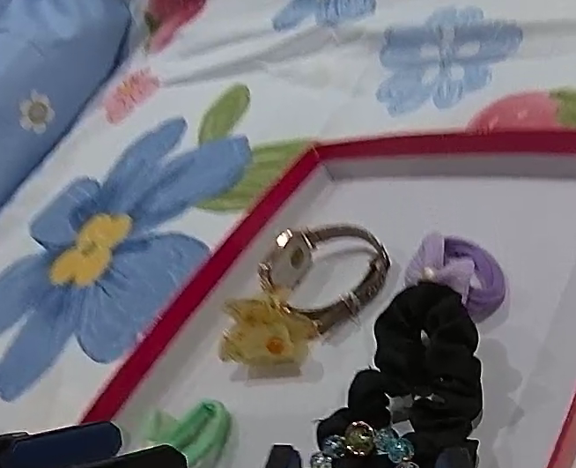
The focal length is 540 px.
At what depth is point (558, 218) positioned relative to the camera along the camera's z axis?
227 mm

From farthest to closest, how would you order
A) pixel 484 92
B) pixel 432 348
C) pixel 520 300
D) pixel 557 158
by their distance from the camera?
pixel 484 92 > pixel 557 158 > pixel 520 300 > pixel 432 348

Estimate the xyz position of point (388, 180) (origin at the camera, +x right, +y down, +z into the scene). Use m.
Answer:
(0.059, -0.032, 0.318)

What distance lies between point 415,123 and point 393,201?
7.9 cm

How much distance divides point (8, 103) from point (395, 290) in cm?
55.3

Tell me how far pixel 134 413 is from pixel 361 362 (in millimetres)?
125

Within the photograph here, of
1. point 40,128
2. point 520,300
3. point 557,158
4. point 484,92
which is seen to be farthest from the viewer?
point 40,128

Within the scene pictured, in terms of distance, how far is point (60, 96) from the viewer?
2.034ft

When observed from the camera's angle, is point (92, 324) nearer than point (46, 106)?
Yes

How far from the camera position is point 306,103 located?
0.417 metres

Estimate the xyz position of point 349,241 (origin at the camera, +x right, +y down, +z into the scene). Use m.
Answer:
(0.033, 0.004, 0.292)

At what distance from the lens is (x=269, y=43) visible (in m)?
0.483

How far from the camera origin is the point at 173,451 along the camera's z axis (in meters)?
0.187

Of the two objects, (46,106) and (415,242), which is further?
(46,106)

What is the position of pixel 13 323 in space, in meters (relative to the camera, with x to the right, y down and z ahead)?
(-0.232, 0.065, 0.410)

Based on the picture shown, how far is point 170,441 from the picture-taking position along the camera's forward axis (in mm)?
230

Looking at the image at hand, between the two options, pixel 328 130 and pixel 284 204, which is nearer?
pixel 284 204

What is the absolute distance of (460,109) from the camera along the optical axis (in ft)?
1.071

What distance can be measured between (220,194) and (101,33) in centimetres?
41.0

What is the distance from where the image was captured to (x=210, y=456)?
0.730ft

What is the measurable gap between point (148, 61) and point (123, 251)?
31.7cm

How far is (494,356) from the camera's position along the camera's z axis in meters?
0.192

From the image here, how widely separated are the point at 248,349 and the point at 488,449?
0.386 ft
